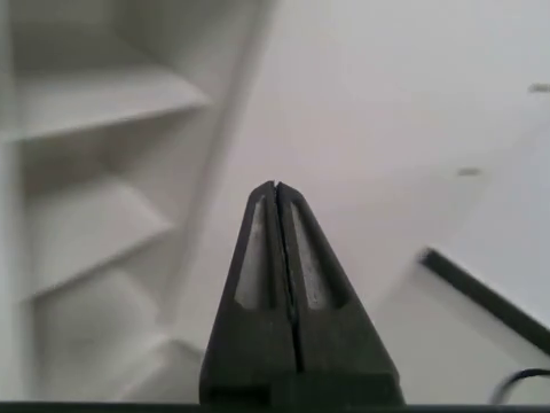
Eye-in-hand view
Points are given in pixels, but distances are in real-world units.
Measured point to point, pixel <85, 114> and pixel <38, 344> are 173 millimeters apart.
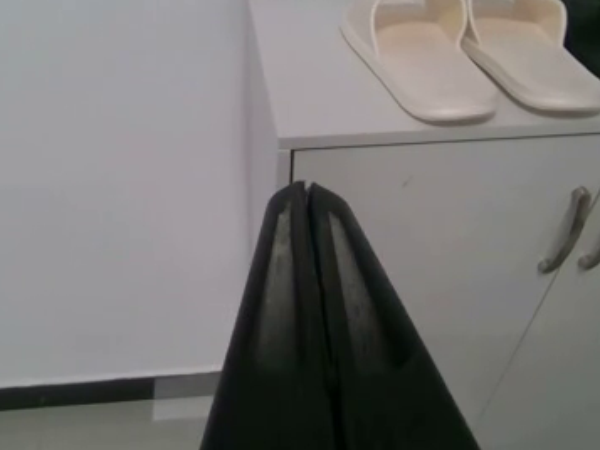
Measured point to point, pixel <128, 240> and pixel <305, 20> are 398 millimeters apart.
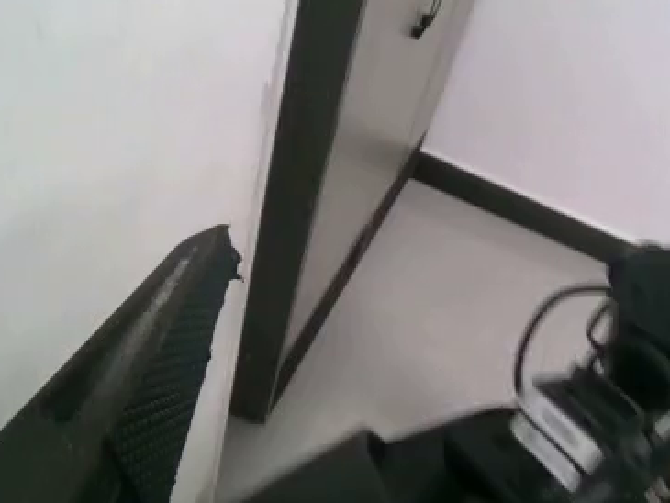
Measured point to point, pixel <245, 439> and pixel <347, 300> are 314 millimeters apart.
